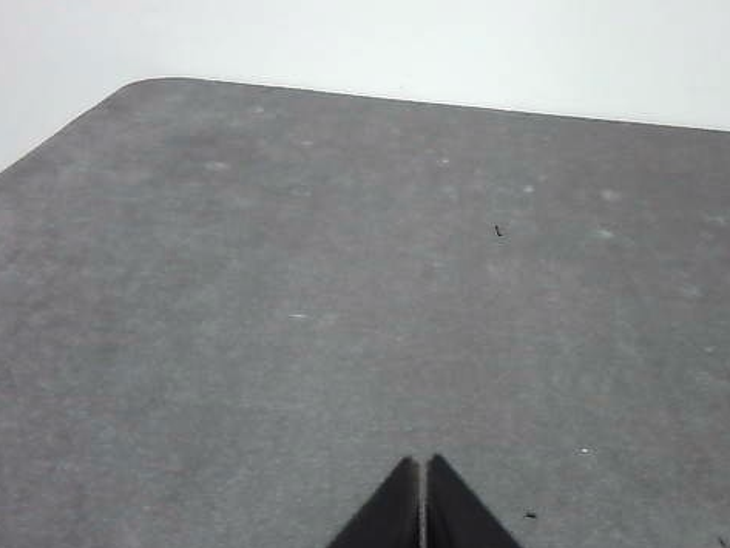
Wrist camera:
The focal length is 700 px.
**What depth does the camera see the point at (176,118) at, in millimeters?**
624

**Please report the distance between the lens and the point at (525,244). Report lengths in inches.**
18

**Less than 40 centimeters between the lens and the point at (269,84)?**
no

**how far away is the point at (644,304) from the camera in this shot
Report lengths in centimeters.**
40

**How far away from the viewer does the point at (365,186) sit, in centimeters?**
52

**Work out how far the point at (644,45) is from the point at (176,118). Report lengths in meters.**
0.44

